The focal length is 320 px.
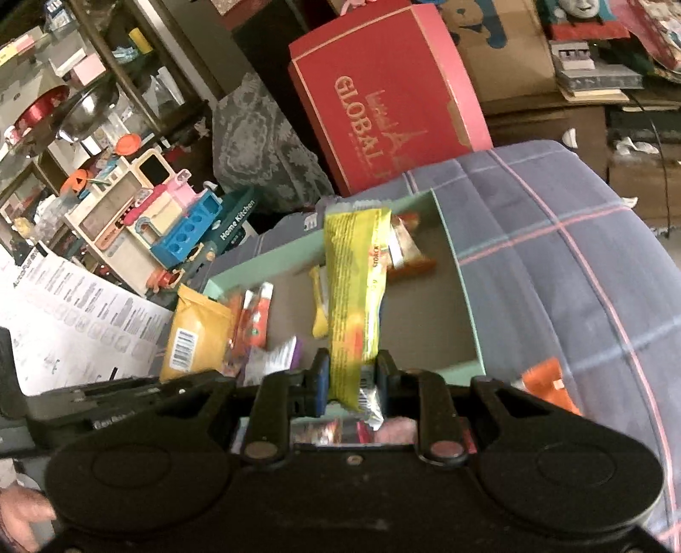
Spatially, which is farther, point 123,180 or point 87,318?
point 123,180

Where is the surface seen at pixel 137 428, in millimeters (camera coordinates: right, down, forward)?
(-48, 33, 53)

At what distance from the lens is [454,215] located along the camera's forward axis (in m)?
0.41

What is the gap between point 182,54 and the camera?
1004 millimetres

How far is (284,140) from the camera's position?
911 mm

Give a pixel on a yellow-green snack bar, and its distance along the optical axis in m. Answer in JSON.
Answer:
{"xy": [356, 298], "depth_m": 0.141}

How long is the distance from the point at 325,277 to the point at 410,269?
11.3 centimetres

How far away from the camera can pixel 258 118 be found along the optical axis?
0.97 metres

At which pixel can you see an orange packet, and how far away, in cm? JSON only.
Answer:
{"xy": [549, 387], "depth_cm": 20.0}

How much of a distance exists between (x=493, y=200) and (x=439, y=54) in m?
0.32

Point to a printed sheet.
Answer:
(77, 306)

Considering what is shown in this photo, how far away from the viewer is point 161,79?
0.99 metres

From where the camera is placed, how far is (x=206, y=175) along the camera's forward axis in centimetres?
116.0

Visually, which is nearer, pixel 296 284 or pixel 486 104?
pixel 296 284

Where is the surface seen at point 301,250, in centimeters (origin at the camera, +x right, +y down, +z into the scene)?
(-7.3, -4.4, 44.5)

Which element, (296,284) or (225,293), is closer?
(296,284)

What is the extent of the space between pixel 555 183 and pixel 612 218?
10.4 cm

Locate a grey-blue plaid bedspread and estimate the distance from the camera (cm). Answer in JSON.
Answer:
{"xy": [553, 255], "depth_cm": 28.9}

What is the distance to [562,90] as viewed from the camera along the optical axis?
46.6 cm

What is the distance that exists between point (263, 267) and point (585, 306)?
425mm

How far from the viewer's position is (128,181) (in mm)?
835
